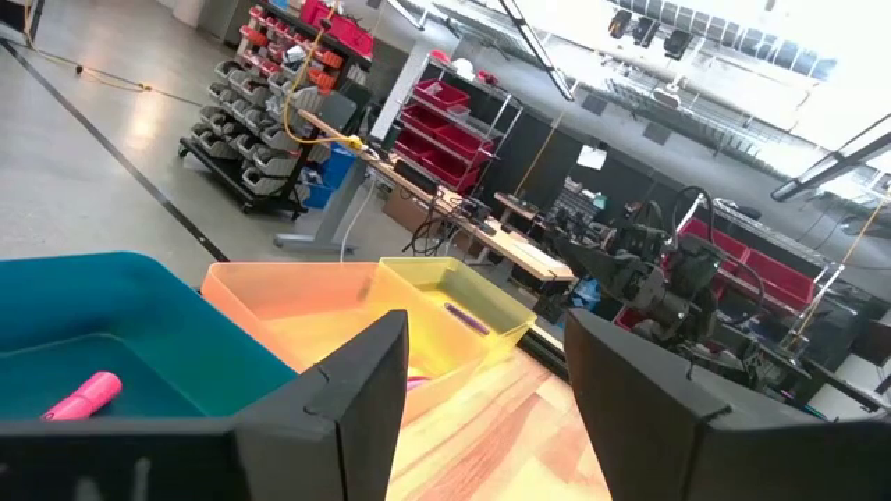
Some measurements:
Query: Tell me the along-axis distance from the gripper's tips to the pink marker at [100, 388]. Use millimetres. Roughly is fine.
Result: 125
Query: The pink marker at [100, 388], left of the hand or right of it?
Result: left
